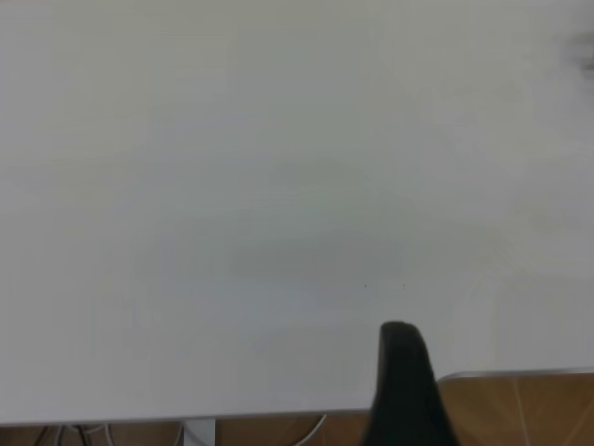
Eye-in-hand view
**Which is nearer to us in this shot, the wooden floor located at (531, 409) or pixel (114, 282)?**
pixel (114, 282)

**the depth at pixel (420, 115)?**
56.4 centimeters

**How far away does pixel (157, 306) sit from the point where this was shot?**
48.5 centimeters

